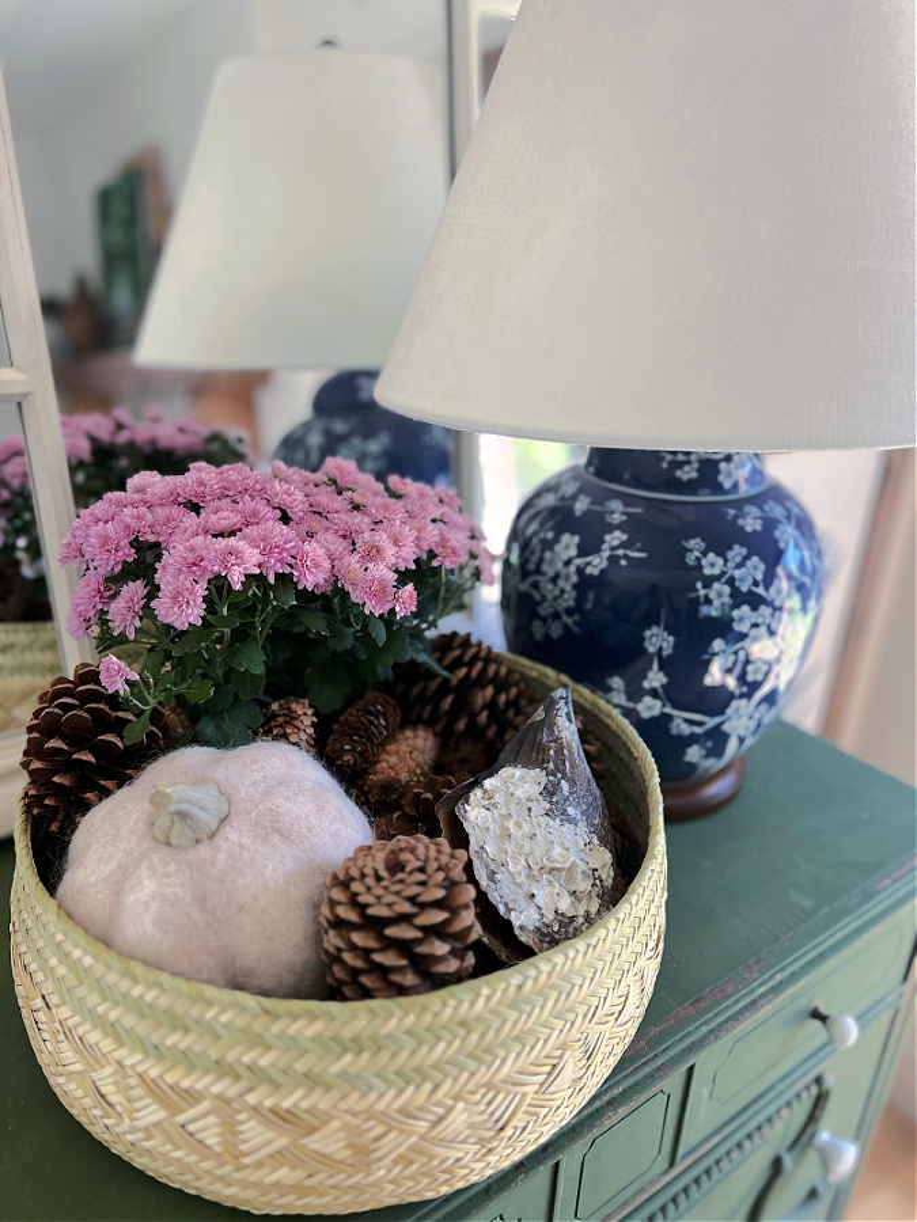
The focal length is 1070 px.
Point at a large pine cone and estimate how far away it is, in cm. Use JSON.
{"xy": [82, 748], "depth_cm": 66.0}
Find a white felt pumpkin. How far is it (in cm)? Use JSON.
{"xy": [218, 873], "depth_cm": 55.4}
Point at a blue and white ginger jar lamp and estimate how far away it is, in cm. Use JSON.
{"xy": [670, 600], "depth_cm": 78.2}
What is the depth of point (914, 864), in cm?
88.7
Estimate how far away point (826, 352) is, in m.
0.573
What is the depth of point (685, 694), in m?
0.807
